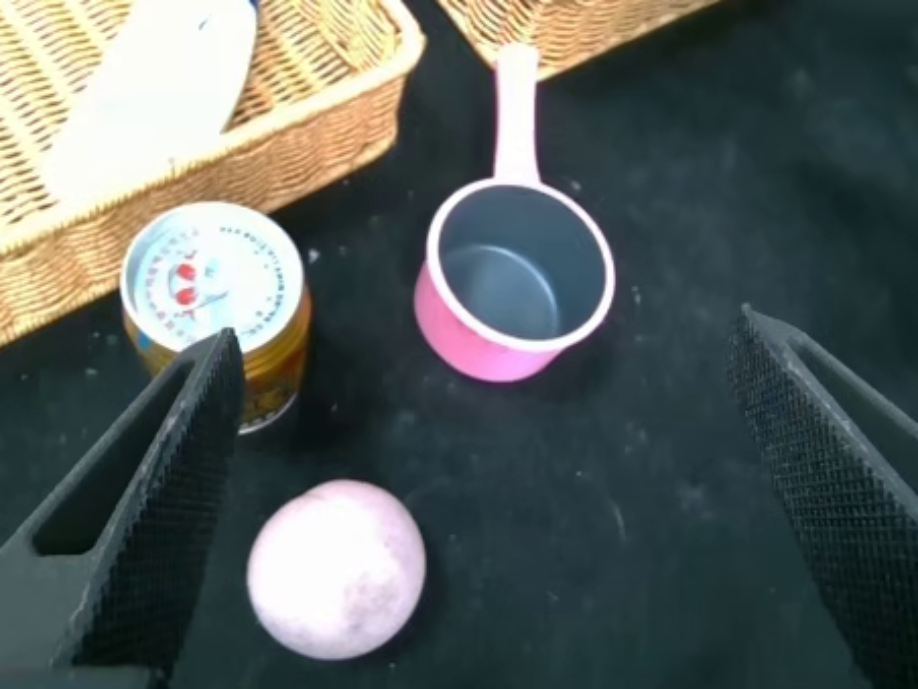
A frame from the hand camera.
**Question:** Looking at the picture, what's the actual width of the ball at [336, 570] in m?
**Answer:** 0.067

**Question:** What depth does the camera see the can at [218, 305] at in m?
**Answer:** 0.224

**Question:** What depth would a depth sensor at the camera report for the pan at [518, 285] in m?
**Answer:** 0.349

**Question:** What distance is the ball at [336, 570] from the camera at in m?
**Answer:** 0.238

